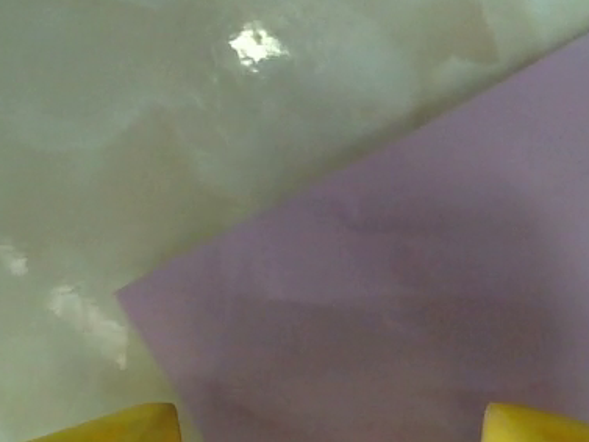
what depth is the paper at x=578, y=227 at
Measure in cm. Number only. 9.3
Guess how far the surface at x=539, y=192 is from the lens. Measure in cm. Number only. 9.3
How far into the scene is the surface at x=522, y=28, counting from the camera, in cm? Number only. 8.9
